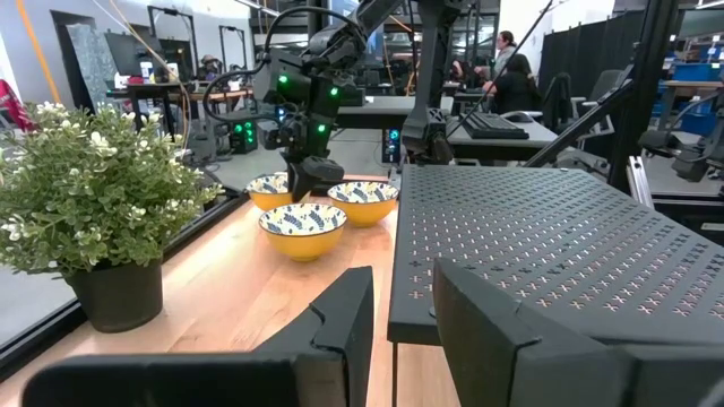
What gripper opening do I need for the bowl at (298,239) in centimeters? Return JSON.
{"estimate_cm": 9.7}

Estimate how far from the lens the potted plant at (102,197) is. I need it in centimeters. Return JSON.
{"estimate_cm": 28.9}

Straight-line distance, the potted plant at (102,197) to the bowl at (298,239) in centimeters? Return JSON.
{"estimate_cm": 22.3}

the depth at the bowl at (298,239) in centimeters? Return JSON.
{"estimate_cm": 46.8}

